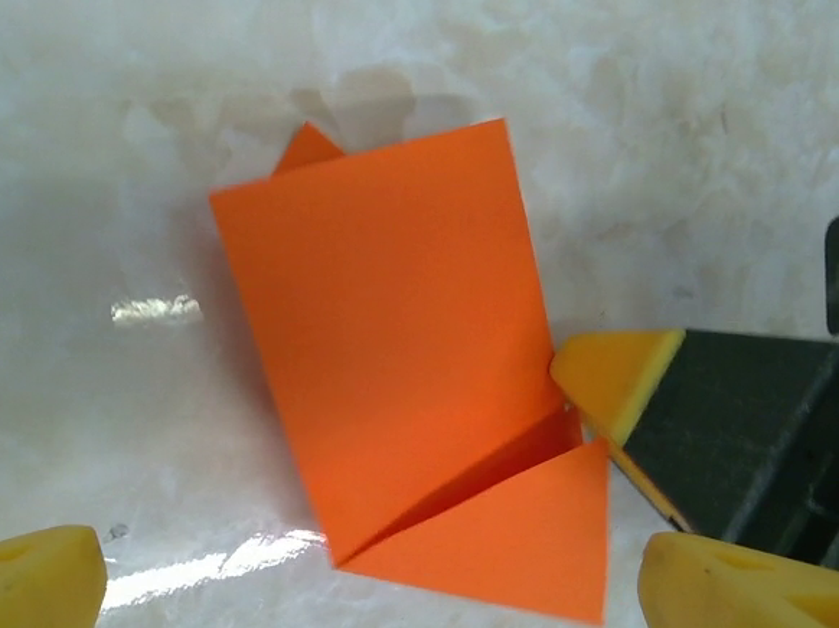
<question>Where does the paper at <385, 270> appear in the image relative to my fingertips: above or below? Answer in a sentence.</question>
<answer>The paper at <385, 270> appears above the fingertips in the image.</answer>
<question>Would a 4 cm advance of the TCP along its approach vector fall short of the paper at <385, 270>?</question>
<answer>Yes</answer>
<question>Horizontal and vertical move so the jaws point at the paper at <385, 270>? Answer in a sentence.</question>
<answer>Centering the claw on the paper at <385, 270> means moving it 0.3 cm right and 2.9 cm up.</answer>
